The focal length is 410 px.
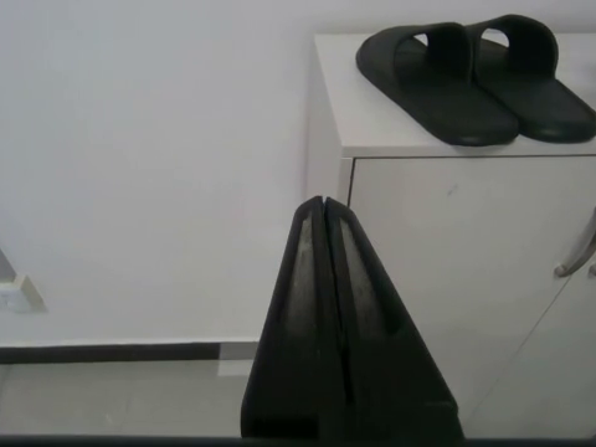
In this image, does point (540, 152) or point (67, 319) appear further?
point (67, 319)

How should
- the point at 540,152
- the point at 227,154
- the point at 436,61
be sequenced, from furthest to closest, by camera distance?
1. the point at 227,154
2. the point at 436,61
3. the point at 540,152

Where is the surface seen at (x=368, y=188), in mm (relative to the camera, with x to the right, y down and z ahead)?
(43, -22, 255)

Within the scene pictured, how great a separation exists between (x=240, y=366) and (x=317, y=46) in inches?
23.68

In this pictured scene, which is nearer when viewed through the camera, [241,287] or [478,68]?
[478,68]

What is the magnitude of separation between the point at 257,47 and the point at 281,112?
0.073m

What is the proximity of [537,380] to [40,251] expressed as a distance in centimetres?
66.8

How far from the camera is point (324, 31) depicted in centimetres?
41.5

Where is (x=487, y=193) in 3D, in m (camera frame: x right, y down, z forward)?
(0.124, -0.020, 0.269)

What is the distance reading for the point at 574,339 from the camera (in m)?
0.410

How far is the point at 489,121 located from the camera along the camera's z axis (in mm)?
248

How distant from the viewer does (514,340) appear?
0.402 m

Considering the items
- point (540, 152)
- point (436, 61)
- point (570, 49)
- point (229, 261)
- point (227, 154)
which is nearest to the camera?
point (540, 152)

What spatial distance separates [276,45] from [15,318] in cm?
61.7

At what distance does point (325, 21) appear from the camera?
1.347 feet

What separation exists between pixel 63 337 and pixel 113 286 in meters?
0.180

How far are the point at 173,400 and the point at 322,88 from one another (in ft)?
2.052

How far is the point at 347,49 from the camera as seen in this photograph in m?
0.367

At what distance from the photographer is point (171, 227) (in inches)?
22.01

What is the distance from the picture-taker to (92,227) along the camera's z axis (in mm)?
549

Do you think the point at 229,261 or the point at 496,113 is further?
the point at 229,261

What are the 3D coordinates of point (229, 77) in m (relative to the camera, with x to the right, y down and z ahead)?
(-0.076, -0.158, 0.436)

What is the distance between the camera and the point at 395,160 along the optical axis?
244 millimetres
